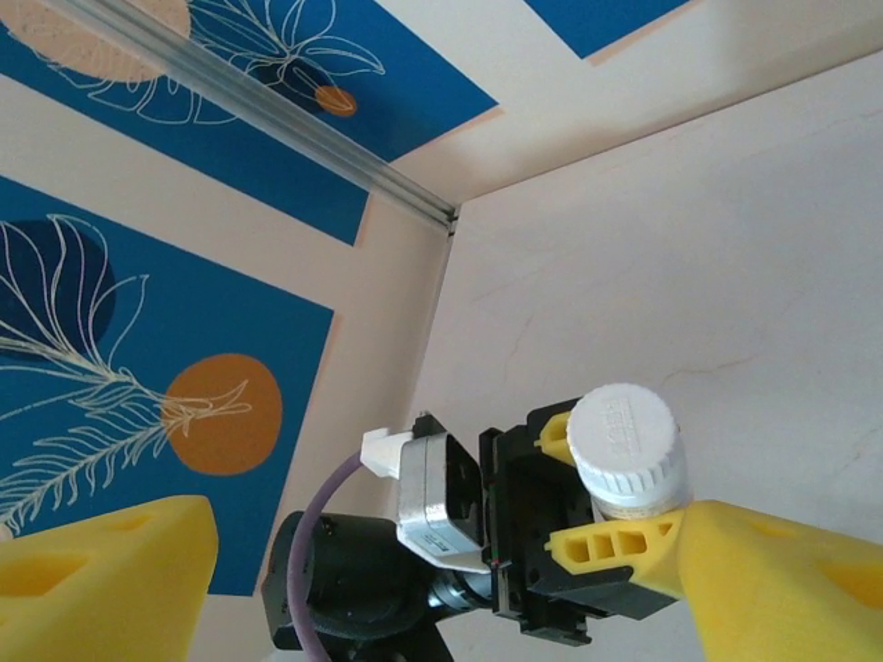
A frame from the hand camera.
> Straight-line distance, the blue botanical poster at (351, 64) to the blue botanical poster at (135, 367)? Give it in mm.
about 455 mm
